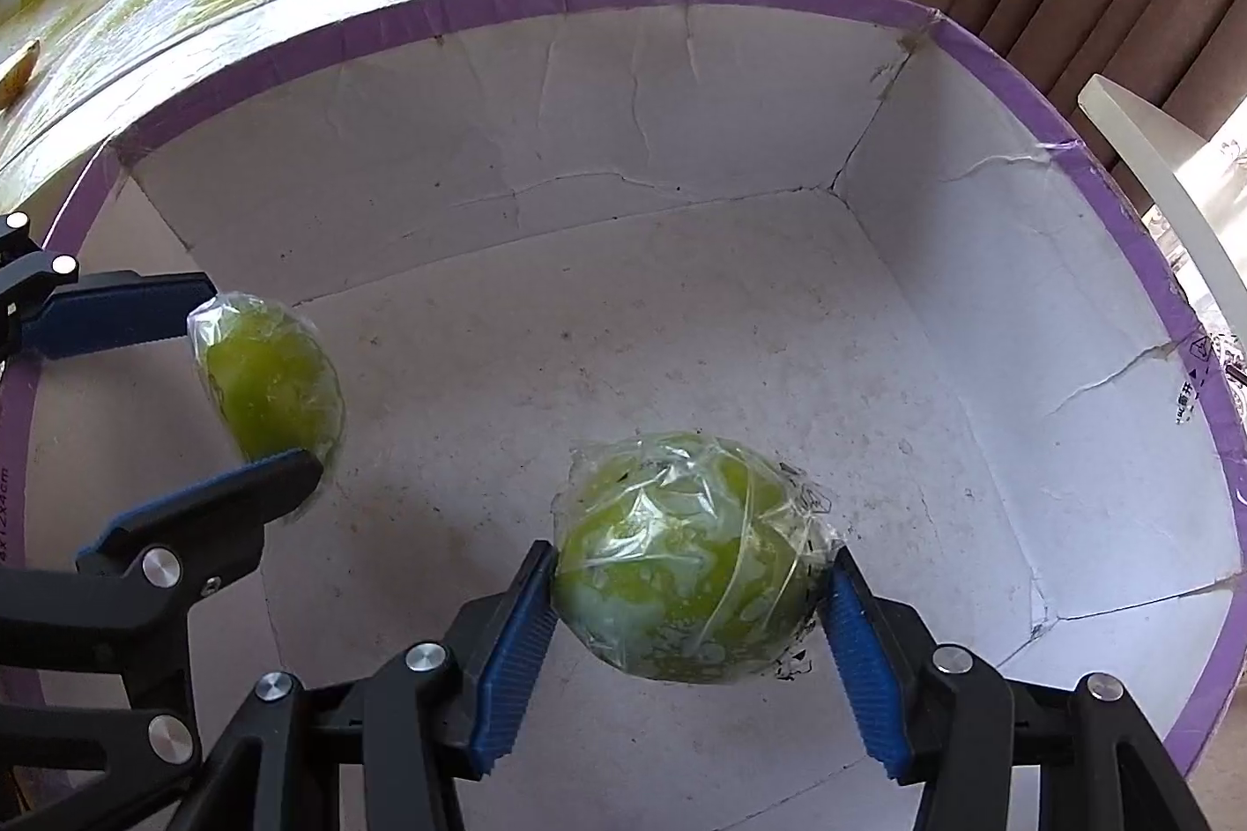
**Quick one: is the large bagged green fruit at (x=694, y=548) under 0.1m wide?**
yes

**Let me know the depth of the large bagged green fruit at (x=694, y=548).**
9.5cm

